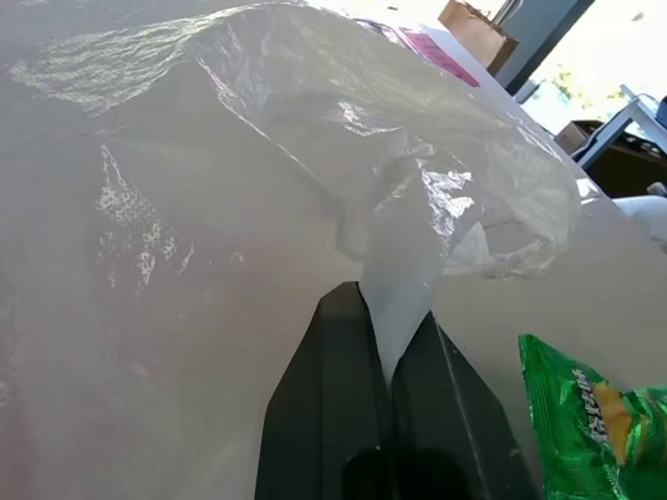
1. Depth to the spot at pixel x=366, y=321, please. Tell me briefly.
In camera coordinates, the spot at pixel x=366, y=321 has a depth of 73 mm.
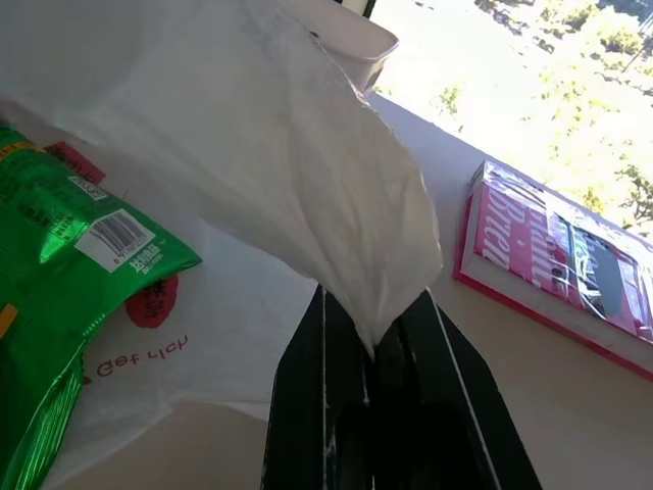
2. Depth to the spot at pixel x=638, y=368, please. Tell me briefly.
In camera coordinates, the spot at pixel x=638, y=368 has a depth of 305 mm.
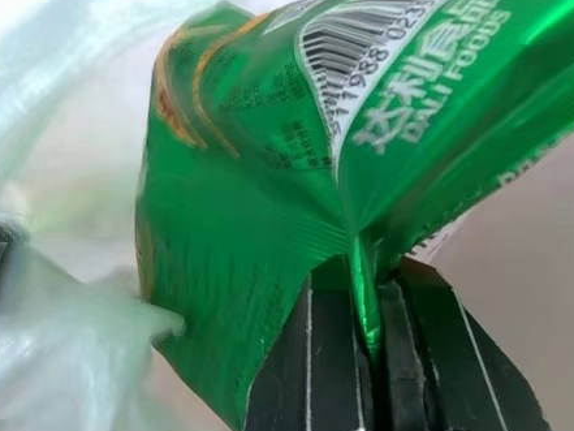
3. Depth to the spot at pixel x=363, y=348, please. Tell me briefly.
In camera coordinates, the spot at pixel x=363, y=348 has a depth of 65 mm.
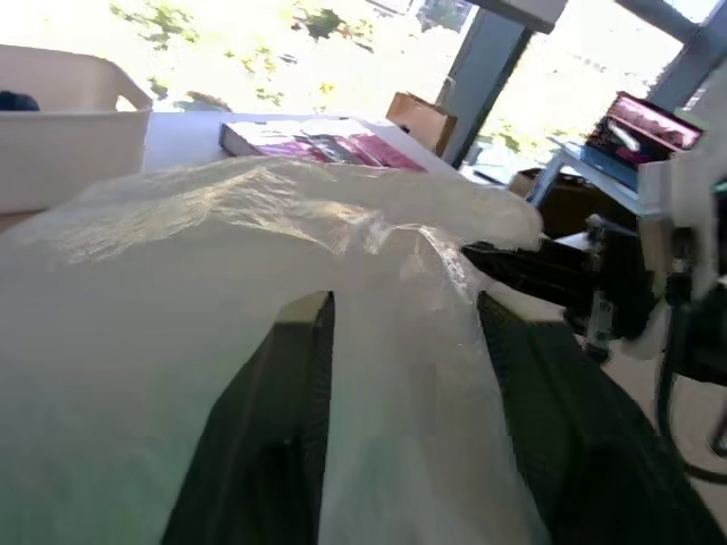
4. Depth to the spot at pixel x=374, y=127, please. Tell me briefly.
In camera coordinates, the spot at pixel x=374, y=127 has a depth of 820 mm.
